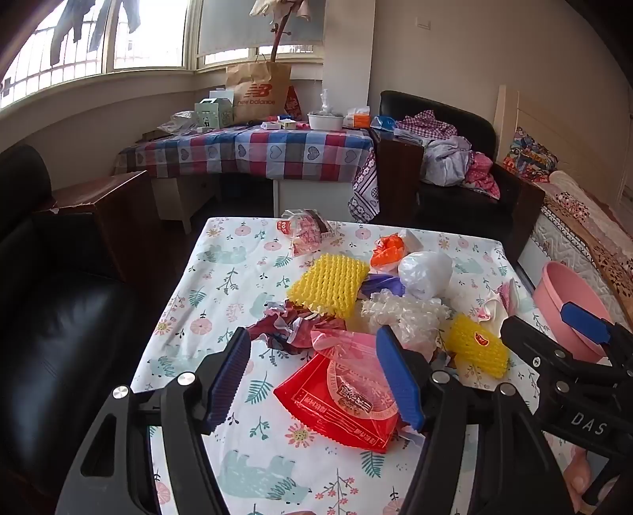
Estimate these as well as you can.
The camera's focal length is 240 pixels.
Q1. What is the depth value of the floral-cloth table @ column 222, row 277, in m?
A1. 0.281

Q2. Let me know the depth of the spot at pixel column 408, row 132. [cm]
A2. 110.2

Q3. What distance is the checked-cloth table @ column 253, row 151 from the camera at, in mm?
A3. 891

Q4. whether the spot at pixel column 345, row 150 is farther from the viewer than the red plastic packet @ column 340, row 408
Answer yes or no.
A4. yes

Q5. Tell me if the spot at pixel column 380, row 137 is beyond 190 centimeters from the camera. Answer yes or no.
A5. no

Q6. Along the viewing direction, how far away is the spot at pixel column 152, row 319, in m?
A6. 0.524

